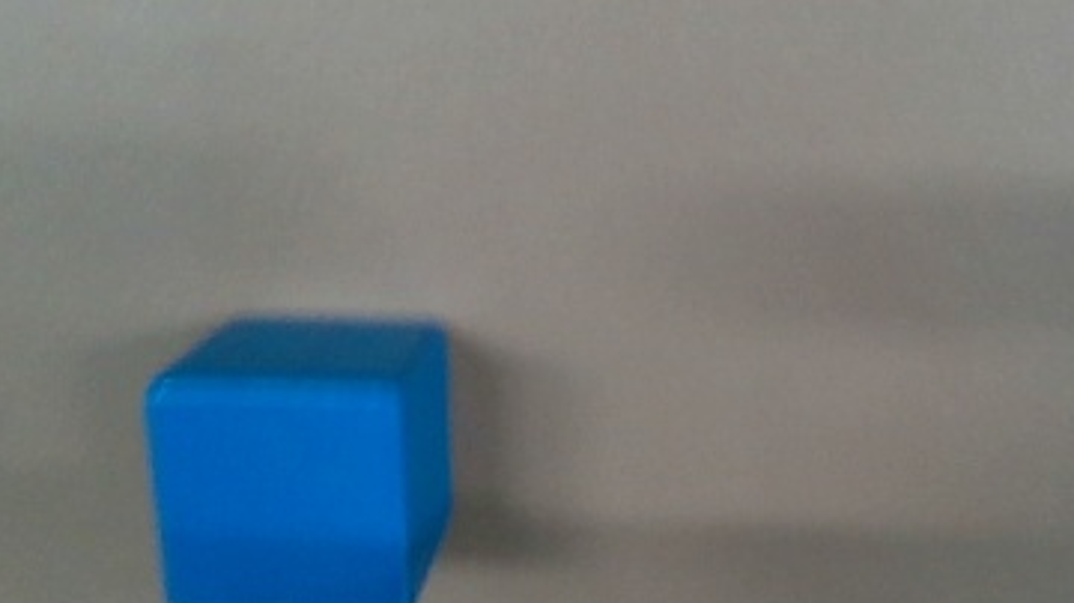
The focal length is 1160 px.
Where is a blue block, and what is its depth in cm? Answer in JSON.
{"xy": [302, 464], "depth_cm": 22.0}
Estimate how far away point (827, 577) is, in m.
0.274
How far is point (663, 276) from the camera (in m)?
0.254
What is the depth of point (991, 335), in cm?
25.6
